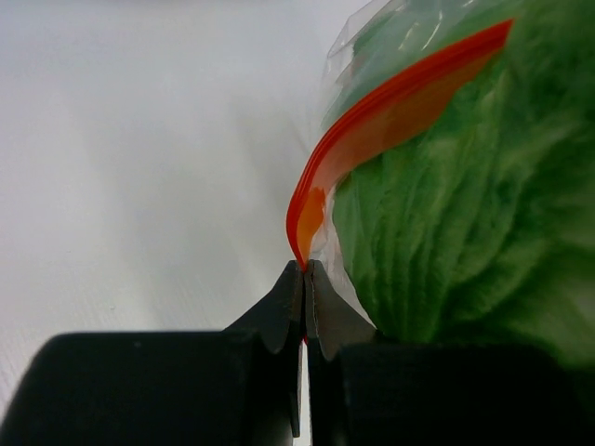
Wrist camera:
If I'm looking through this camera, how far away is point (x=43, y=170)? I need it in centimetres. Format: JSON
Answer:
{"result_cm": 26.0}
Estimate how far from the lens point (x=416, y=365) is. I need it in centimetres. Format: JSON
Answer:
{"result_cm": 3.2}
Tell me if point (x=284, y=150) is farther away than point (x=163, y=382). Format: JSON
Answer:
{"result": true}
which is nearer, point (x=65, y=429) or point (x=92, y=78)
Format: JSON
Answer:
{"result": "point (x=65, y=429)"}
